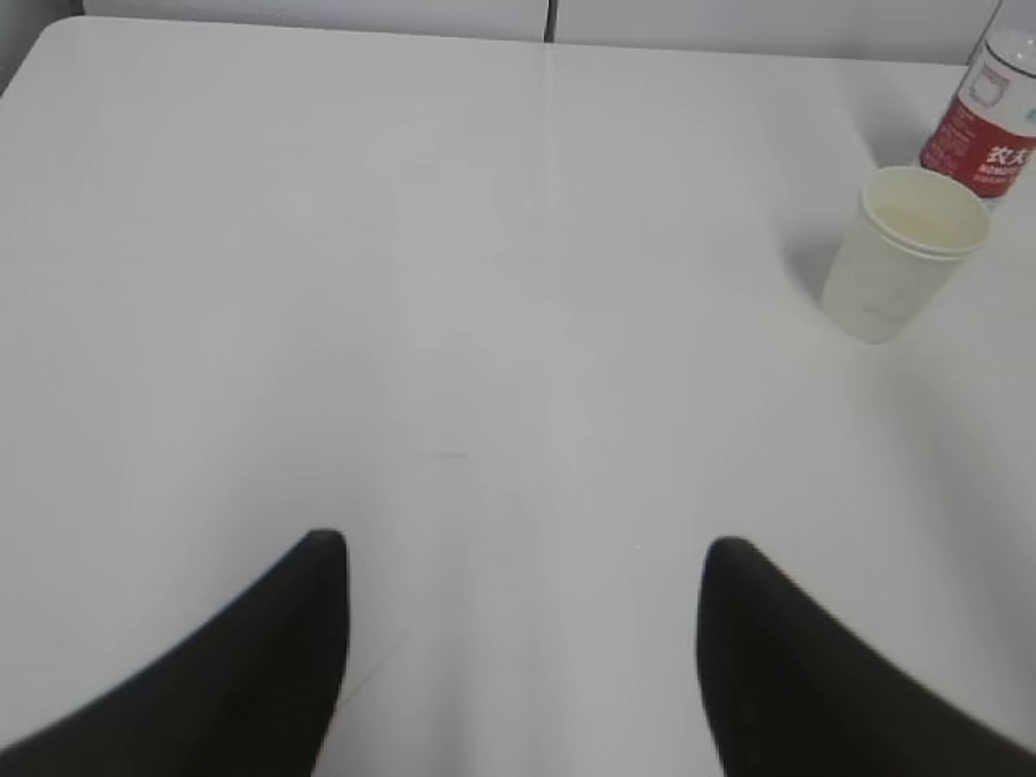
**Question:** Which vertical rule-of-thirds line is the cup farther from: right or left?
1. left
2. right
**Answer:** 1

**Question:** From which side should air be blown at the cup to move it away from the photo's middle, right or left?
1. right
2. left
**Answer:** 2

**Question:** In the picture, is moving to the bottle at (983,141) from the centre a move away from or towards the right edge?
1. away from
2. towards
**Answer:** 2

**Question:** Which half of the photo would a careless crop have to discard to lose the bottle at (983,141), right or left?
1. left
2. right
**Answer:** 2

